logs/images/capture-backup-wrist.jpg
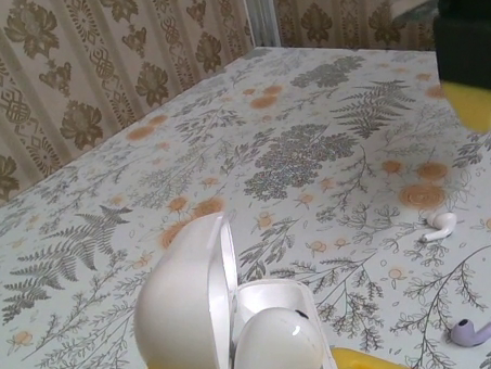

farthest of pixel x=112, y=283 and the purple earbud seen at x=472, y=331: Pixel x=112, y=283.
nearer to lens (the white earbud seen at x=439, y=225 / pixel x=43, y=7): The white earbud seen at x=439, y=225.
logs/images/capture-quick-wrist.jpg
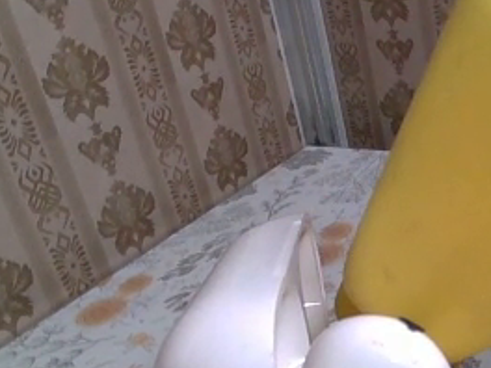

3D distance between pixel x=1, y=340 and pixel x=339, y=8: 0.489 m.
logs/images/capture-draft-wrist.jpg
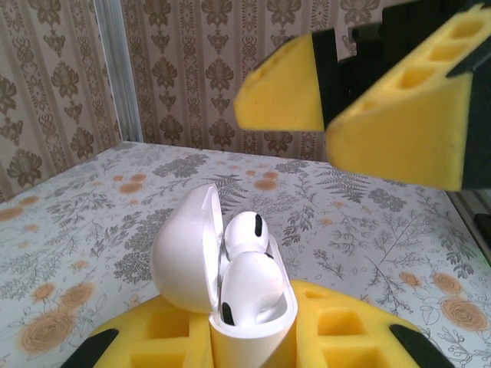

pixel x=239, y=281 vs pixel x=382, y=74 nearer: Pixel x=239, y=281.
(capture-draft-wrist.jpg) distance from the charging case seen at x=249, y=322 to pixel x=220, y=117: 0.685 m.
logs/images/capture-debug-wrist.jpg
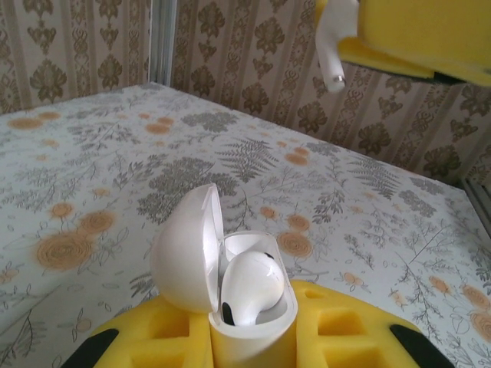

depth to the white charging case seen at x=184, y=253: 0.061 m.
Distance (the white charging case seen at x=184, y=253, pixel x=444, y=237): 0.448 m.
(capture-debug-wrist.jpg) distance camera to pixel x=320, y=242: 0.340 m.
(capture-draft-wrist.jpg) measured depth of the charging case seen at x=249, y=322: 0.067 m.
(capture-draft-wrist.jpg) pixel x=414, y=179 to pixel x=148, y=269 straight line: 0.325 m.
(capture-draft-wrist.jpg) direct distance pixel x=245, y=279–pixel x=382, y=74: 0.142 m.
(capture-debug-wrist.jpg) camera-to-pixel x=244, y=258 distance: 0.071 m.
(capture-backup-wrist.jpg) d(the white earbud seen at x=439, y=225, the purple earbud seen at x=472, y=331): 0.108 m.
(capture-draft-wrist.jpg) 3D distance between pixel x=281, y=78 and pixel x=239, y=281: 0.128 m.
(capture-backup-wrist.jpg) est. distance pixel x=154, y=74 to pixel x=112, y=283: 0.441 m.
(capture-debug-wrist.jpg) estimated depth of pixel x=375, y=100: 0.605 m.
